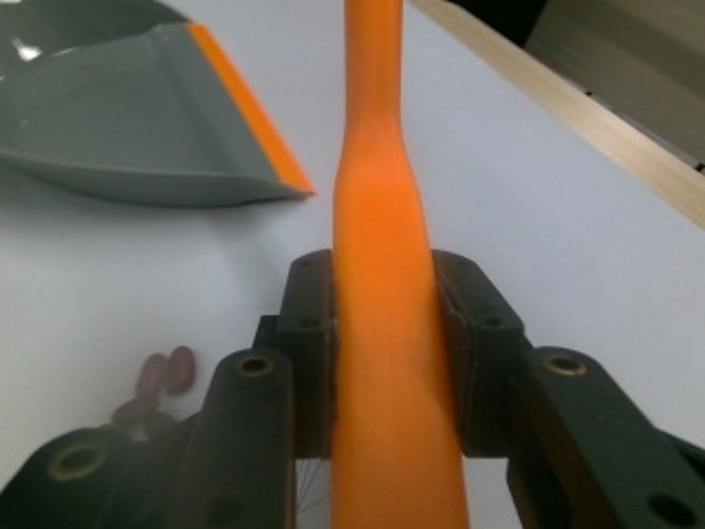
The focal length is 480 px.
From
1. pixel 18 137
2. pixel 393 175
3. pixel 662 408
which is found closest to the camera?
pixel 393 175

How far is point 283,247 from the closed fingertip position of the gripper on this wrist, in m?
0.095

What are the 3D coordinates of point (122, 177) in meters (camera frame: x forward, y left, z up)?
(0.176, 0.086, 0.033)

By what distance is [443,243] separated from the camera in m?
0.220

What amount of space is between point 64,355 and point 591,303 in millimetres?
207

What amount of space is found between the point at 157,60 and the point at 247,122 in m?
0.082

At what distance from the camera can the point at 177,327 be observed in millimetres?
166

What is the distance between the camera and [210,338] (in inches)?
6.53

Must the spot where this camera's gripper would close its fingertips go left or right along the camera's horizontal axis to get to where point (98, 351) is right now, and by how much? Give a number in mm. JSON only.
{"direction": "left", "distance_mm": 89}

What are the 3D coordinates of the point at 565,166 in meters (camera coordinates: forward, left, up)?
(0.284, -0.125, 0.058)

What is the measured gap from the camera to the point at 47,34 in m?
0.256

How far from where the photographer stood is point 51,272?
0.562 feet

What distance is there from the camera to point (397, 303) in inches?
3.03

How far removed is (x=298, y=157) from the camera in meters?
0.244

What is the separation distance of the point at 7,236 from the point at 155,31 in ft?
0.590

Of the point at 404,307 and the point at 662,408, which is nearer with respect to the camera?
the point at 404,307

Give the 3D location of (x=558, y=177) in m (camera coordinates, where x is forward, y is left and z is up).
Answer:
(0.275, -0.117, 0.049)

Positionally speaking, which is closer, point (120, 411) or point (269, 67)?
point (120, 411)

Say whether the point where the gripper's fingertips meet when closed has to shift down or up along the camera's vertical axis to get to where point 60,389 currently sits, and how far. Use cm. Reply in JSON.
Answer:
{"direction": "down", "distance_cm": 3.2}

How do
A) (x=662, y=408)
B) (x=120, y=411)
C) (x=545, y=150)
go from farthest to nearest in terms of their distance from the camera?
(x=545, y=150) → (x=662, y=408) → (x=120, y=411)

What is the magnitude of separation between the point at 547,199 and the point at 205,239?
0.583 ft

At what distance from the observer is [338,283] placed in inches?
3.21

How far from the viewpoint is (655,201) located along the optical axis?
0.275 metres

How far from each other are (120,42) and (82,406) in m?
0.235

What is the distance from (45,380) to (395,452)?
0.128 meters

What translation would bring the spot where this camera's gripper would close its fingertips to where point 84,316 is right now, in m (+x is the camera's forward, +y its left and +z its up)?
(0.050, 0.098, -0.012)

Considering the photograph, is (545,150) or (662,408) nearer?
(662,408)
